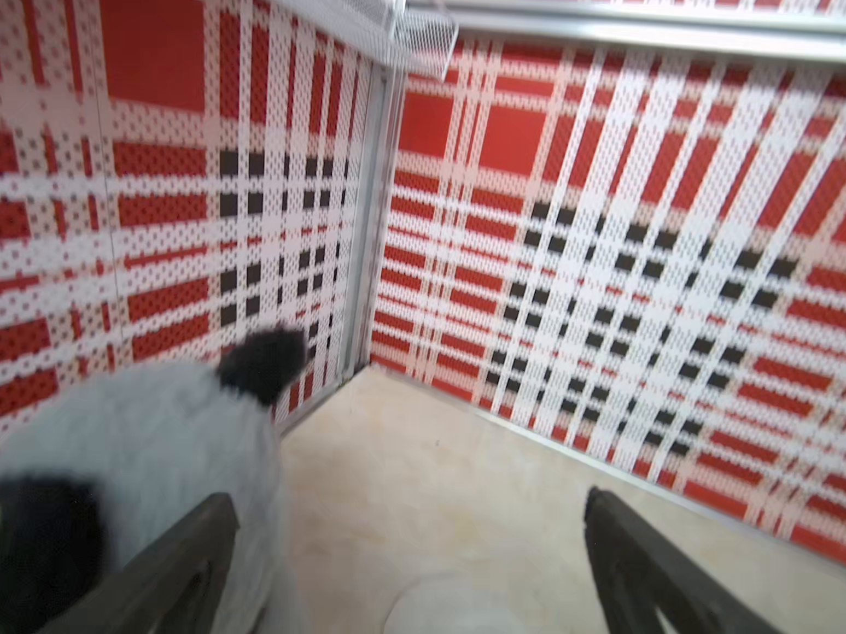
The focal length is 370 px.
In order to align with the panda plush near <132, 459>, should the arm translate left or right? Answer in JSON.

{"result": "left"}

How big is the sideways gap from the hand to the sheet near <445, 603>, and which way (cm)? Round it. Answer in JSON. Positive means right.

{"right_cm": 3}

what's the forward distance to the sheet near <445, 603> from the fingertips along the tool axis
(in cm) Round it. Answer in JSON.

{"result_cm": 10}

